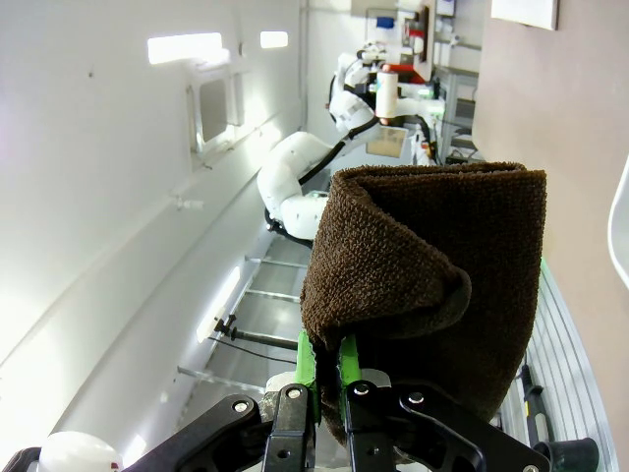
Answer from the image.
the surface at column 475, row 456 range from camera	2.8 inches
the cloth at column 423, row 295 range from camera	4.1 inches
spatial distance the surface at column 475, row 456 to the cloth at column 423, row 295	2.0 inches
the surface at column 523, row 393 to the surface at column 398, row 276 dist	28.7 inches
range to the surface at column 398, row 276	4.1 inches
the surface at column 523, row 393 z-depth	24.3 inches
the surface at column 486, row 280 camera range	4.6 inches
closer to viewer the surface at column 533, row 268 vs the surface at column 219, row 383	The surface at column 533, row 268
